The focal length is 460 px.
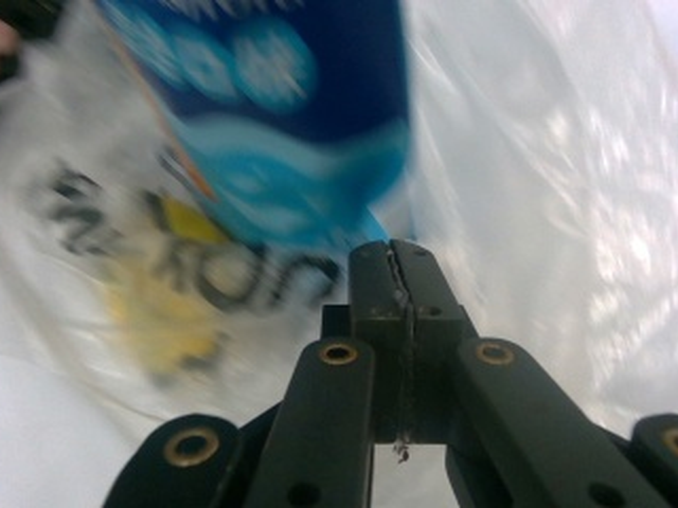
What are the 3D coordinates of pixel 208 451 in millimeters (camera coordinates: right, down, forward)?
(-16, 24, 55)

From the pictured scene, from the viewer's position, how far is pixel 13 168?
257 mm

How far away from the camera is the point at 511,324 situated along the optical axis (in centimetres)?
15.1

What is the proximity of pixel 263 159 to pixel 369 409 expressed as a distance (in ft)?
0.239

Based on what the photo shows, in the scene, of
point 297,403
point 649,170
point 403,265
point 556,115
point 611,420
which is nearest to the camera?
point 297,403

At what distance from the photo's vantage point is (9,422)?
17.3 cm

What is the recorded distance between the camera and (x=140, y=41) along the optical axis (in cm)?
10.3

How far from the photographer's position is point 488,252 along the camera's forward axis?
0.549ft

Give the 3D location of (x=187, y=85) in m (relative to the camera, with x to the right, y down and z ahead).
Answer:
(-0.034, -0.038, 0.105)

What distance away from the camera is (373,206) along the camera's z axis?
0.105 metres

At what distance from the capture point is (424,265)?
0.316 ft

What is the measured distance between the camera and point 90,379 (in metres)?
0.176

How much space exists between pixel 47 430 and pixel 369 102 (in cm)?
16.5

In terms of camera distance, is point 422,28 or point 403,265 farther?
point 422,28

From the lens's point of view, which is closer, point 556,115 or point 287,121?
point 287,121

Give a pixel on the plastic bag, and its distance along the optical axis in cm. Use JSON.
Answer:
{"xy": [590, 191], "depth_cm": 17.4}

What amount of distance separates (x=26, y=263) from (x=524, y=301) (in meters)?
0.217

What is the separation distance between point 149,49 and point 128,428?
0.416 ft
